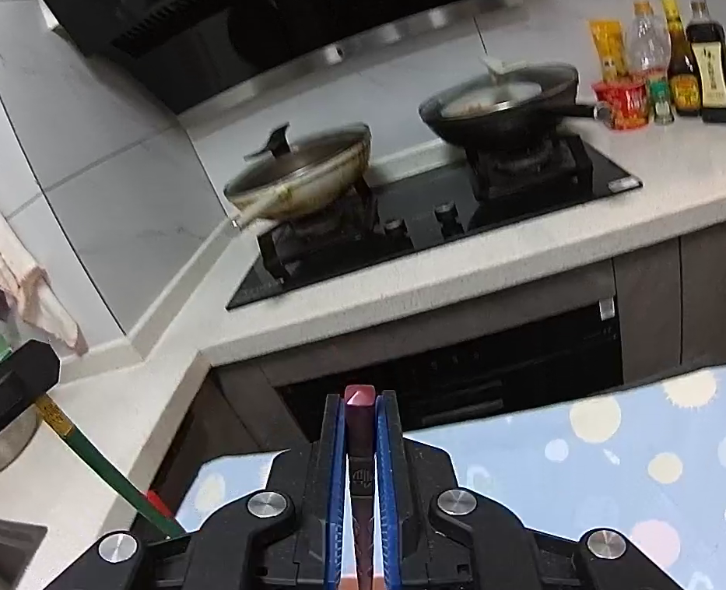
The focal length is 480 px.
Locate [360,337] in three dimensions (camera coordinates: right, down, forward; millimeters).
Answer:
(-4, 65, 744)

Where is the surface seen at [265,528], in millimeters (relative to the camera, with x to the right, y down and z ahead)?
(-16, 37, 70)

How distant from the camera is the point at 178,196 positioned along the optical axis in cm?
108.2

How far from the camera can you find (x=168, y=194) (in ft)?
3.414

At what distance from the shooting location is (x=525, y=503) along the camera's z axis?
388 millimetres

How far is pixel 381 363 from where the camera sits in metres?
0.768

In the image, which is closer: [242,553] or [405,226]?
[242,553]

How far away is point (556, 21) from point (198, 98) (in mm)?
890

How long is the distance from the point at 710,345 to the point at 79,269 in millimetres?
1124

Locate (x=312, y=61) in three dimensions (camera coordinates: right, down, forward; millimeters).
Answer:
(-117, -539, 1018)

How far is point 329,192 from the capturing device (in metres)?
0.873

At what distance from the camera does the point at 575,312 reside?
0.694 m

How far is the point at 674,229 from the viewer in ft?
1.944

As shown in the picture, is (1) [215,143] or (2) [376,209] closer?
(2) [376,209]

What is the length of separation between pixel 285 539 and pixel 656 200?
73.7 centimetres

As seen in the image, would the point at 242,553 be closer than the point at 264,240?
Yes

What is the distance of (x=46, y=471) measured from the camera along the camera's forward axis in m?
0.604

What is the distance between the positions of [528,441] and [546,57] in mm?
958

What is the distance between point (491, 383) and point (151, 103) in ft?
3.275

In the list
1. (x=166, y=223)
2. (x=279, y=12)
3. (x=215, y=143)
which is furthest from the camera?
(x=215, y=143)

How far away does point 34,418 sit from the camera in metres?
0.741

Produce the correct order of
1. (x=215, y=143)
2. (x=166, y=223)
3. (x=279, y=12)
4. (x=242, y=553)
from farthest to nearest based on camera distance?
(x=215, y=143) → (x=166, y=223) → (x=279, y=12) → (x=242, y=553)

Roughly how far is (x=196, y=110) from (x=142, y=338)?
60.1 centimetres
